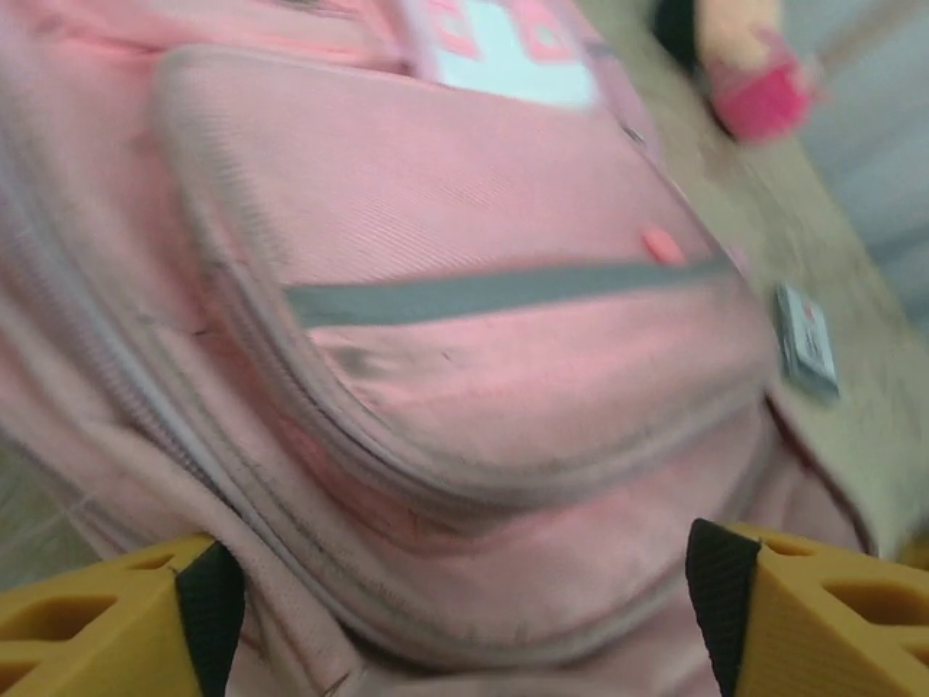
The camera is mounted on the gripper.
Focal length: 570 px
1. What is the fingertip distance to the grey reflective strip?
7.4 cm
